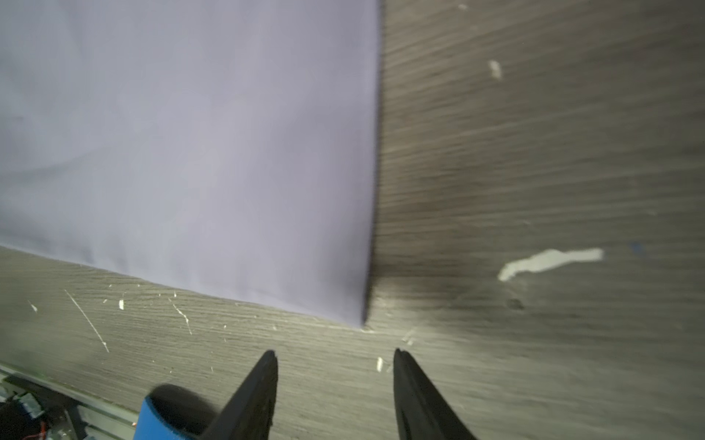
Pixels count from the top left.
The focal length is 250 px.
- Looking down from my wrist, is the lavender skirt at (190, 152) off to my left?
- Yep
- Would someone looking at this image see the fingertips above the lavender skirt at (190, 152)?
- Nope.
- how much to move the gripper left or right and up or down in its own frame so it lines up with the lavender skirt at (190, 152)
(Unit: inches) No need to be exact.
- Move 3 inches left and 2 inches up.
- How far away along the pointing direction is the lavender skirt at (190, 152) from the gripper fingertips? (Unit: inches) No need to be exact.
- Close to 3 inches.
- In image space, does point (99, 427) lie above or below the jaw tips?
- In the image, point (99, 427) is below the jaw tips.
